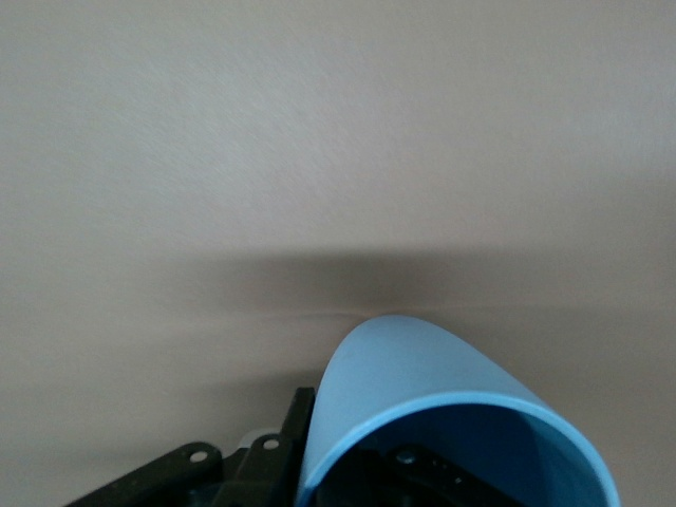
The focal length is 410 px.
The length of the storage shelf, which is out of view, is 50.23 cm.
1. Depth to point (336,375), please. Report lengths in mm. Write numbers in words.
one hundred thirty-nine millimetres
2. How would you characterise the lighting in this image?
Dim and soft, with diffuse shadows.
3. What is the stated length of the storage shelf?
The stated length of the storage shelf is 50.23 cm.
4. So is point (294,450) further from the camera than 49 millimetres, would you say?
yes
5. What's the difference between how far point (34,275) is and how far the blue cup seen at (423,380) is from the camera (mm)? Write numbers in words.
one hundred one millimetres
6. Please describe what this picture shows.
The picture shows a light blue, cup-like object with black mechanical gripper parts beside and inside it, set against a plain greyish-beige surface.
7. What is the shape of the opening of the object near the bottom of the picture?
The opening is rounded, with a smoothly curved rim.
